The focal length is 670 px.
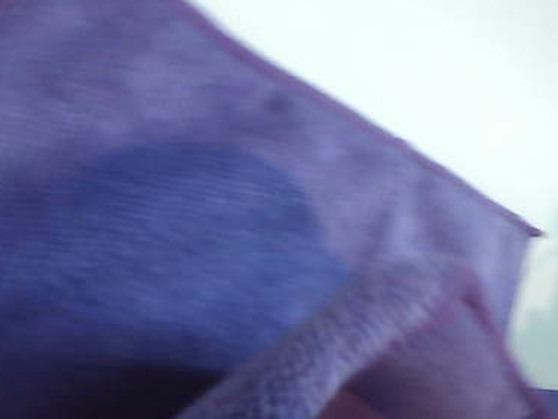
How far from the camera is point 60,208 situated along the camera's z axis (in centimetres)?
15.4

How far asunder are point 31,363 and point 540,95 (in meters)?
0.27

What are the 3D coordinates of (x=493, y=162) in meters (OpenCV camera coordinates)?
(0.099, -0.021, 0.303)

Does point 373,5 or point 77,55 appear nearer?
point 77,55

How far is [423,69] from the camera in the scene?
0.818ft

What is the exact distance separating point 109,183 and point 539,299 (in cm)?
28.8

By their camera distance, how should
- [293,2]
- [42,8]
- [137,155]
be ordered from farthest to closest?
1. [293,2]
2. [137,155]
3. [42,8]

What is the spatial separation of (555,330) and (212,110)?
309 millimetres

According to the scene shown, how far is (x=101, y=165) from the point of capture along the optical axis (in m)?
0.16

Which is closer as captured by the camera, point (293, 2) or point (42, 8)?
point (42, 8)

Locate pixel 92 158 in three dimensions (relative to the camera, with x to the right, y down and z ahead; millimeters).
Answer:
(-42, -12, 158)

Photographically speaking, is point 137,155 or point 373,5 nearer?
point 137,155

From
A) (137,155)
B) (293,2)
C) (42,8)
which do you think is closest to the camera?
(42,8)

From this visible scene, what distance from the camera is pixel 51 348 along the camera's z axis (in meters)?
0.16

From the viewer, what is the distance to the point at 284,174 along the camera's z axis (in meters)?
0.20

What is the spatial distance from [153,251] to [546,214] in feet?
0.85

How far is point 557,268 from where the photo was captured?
1.263 feet

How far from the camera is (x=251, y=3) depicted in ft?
0.61

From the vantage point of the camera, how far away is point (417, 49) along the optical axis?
245 millimetres

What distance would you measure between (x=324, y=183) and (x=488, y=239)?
0.13 m

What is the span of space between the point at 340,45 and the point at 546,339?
10.30 inches

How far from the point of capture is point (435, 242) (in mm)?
269

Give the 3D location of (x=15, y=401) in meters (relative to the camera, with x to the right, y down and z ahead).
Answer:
(-0.056, 0.041, 0.154)
